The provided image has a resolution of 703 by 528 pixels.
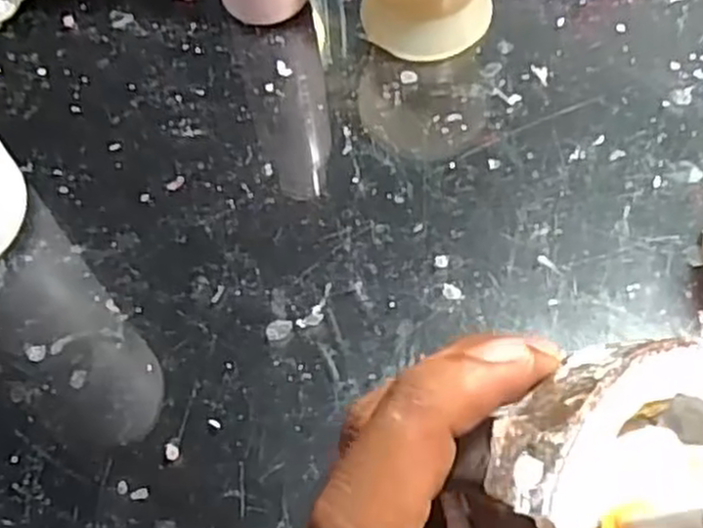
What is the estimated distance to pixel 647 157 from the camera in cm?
29.6

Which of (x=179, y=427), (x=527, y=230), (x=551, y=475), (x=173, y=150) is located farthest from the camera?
(x=173, y=150)

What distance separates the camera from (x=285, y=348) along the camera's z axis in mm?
264

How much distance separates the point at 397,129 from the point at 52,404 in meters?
0.163

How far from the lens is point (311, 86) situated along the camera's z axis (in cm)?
32.5

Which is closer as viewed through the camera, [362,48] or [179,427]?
[179,427]

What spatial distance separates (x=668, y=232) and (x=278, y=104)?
0.521 feet

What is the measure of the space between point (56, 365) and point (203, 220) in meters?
0.073

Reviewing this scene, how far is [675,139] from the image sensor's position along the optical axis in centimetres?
30.0

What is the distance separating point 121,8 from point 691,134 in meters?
0.242

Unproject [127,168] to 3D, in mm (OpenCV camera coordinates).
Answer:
(-84, -34, 308)

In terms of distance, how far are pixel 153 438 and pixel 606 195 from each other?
18.4 cm

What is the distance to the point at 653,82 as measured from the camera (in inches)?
12.43

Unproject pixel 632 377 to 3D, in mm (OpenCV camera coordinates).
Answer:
(63, 26, 166)

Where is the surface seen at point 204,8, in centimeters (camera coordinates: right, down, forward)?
(-6.1, -10.6, 35.1)

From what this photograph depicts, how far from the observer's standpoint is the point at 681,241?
276 mm

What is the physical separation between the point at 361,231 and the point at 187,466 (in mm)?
104

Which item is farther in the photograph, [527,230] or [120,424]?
[527,230]

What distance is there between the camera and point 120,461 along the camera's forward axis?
0.247 metres

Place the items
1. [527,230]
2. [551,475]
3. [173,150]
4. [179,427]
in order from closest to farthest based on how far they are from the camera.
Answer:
1. [551,475]
2. [179,427]
3. [527,230]
4. [173,150]

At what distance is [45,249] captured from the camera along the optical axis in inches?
11.53

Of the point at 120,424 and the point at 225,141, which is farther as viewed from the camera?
the point at 225,141

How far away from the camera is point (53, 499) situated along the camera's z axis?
0.794 ft
